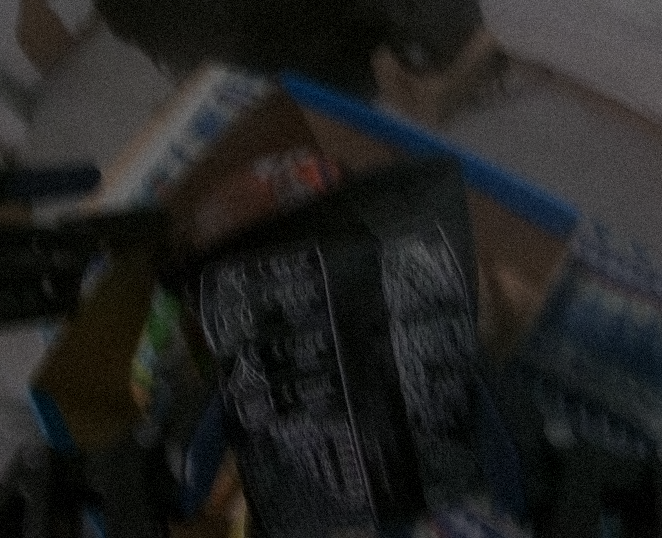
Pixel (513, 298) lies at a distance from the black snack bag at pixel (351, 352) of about 21 cm.
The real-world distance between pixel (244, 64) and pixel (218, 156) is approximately 41 cm.
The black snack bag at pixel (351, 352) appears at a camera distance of 9 cm.
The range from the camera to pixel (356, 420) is 9 cm.
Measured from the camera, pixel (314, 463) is 9 cm away.
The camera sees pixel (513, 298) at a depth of 26 cm.
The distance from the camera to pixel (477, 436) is 9 cm.
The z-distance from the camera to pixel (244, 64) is 59 cm.
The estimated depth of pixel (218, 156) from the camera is 27 cm.
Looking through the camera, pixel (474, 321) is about 10 cm away.
